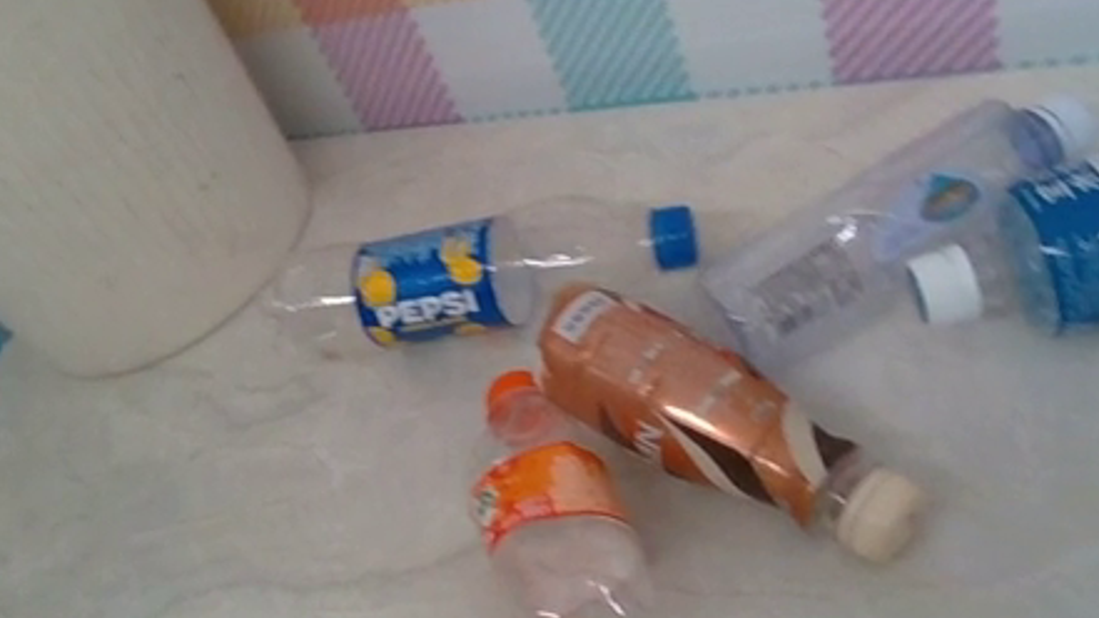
### Which direction, right or left, must x grow across the image so that the brown bottle at <681, 402> gets a larger x than the blue-labelled bottle at <472, 277>?
right

### With y measured downward from the top of the image, whose center has the lower y number, the brown bottle at <681, 402> or the blue-labelled bottle at <472, 277>?
the blue-labelled bottle

### If the blue-labelled bottle at <472, 277> were moved halfway toward the white cap at <943, 277>, would it then be right of the white cap at <943, 277> in the camera's view?
no

### Would pulling the white cap at <943, 277> to the right bring it closer to the centre of the photo?
no

### If the camera can't move and both are equally far away, which of the white cap at <943, 277> or the brown bottle at <681, 402> would need a more wide-angle setting to fill the picture?
the brown bottle

